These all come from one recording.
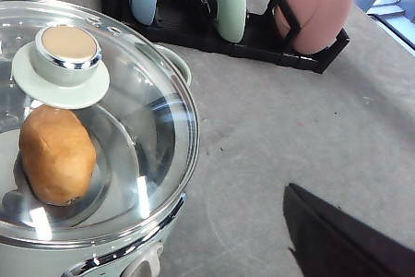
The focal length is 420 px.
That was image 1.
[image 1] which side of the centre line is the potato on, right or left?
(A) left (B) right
(A) left
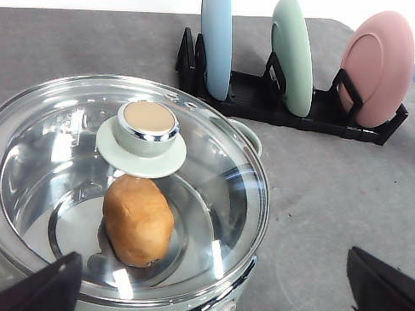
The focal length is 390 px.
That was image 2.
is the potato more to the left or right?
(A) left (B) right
(A) left
